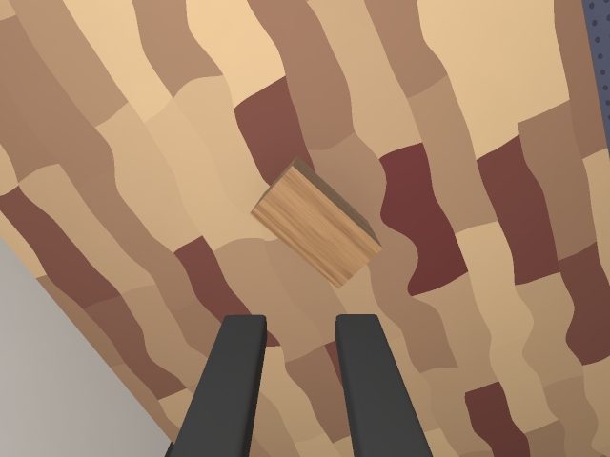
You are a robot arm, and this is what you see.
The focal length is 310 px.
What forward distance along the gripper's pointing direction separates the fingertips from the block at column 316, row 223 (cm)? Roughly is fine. 11
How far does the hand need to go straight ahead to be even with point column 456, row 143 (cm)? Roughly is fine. 17
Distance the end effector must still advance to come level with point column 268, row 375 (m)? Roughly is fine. 0.18
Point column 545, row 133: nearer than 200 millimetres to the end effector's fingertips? no
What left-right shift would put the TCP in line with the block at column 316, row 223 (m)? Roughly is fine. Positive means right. 0.01
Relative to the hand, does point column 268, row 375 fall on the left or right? left
